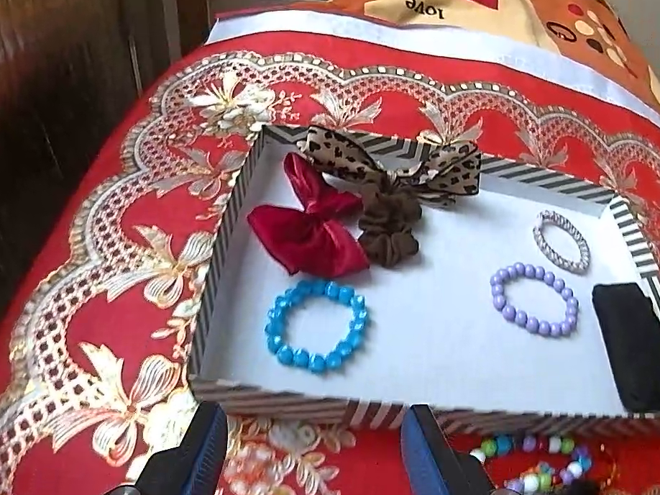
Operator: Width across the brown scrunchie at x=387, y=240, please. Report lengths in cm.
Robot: approximately 3.7 centimetres
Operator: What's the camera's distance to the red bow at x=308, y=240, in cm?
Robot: approximately 27.4 centimetres
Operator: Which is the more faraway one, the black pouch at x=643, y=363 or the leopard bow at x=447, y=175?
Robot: the leopard bow
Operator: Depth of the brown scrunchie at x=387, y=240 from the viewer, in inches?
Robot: approximately 11.4 inches
